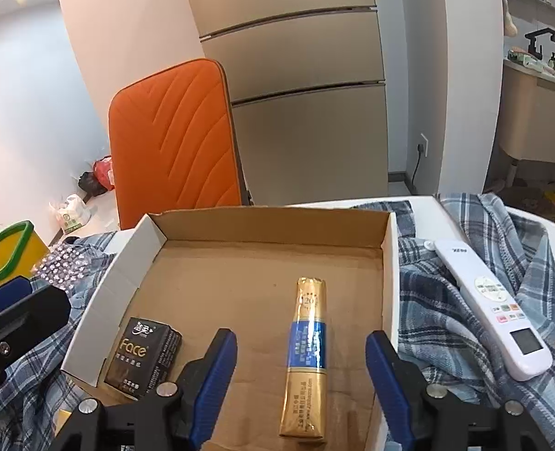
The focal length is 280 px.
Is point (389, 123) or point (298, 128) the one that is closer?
point (298, 128)

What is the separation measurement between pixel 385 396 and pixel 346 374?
0.295ft

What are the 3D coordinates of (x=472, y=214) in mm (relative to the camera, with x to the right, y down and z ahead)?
(190, -17, 230)

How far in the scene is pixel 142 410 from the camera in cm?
6.0

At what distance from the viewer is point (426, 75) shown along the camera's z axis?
0.931 meters

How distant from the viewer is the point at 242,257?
0.256 metres

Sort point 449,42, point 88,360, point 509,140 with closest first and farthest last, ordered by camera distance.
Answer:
point 88,360
point 449,42
point 509,140

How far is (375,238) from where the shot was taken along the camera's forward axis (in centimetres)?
22.1

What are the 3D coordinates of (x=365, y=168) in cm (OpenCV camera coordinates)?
(31.2, -20.9, 97.0)

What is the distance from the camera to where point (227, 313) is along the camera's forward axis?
216mm

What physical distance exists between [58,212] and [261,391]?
2.797 m

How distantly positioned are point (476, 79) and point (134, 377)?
1173mm

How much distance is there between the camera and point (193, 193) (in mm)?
517

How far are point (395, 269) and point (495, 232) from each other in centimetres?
13.8

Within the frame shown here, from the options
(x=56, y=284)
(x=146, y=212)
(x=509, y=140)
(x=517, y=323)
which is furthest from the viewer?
(x=509, y=140)

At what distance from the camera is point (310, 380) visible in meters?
0.115

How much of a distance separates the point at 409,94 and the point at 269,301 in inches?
55.24

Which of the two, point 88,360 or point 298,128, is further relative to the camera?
point 298,128

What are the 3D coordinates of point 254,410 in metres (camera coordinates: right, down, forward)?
(-0.017, 0.118, 0.154)

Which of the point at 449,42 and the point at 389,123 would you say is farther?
the point at 389,123

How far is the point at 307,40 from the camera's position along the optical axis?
0.694 meters

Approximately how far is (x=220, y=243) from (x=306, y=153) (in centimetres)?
74.0

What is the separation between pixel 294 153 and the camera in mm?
951
